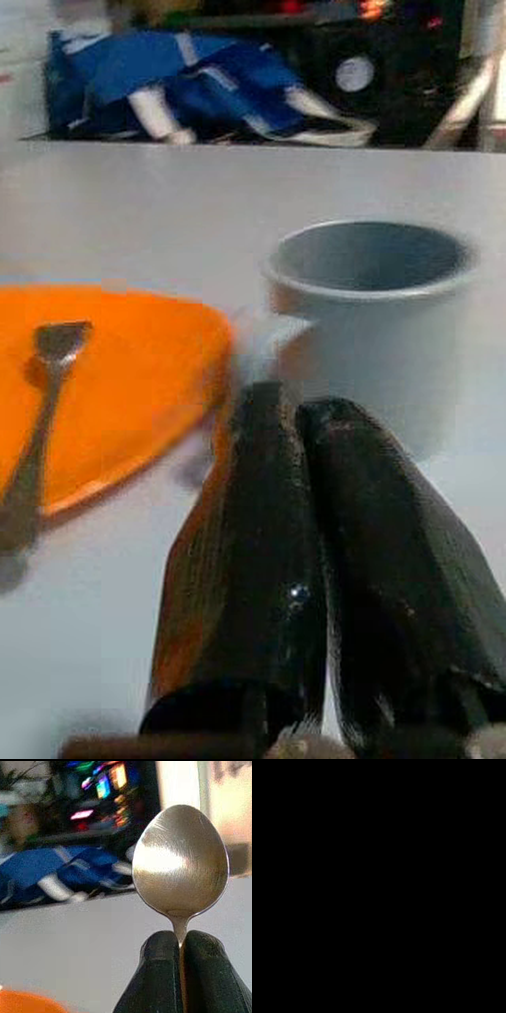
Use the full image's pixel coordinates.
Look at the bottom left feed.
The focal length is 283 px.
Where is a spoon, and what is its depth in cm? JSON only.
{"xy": [179, 860], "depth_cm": 12.6}
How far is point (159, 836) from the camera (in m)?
0.131
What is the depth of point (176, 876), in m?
0.124
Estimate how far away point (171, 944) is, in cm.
9.1
